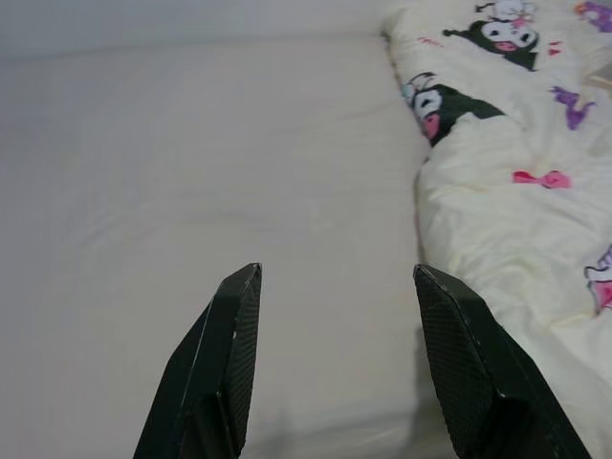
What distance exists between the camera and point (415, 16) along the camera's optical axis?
2.854 ft

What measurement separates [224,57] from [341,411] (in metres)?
0.75

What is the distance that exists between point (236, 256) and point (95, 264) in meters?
0.17

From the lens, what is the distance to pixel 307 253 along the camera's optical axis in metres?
0.46

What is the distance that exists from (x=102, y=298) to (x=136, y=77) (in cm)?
55.8

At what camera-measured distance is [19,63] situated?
852 millimetres

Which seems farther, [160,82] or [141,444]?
[160,82]

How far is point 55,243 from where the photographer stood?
47.5cm

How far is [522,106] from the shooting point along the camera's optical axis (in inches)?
24.52

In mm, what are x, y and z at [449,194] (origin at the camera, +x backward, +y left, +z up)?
(-462, -165, 36)

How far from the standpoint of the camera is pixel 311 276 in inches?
17.26

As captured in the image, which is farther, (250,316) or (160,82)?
(160,82)

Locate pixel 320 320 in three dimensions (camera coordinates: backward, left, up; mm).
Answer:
(-402, -9, -100)

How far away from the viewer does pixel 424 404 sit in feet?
1.17

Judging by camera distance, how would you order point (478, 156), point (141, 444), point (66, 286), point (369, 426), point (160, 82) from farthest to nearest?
point (160, 82) > point (478, 156) > point (66, 286) > point (369, 426) > point (141, 444)

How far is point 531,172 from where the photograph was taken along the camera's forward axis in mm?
511

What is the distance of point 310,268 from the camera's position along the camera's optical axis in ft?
1.47

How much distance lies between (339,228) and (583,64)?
0.67 m

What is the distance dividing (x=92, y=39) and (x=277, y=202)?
70.1 centimetres

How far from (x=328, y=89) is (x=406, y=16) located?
0.996ft

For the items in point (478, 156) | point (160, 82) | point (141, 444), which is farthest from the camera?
point (160, 82)

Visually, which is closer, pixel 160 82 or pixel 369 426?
pixel 369 426

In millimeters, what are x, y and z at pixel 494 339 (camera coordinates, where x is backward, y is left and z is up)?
(-76, -36, -23)
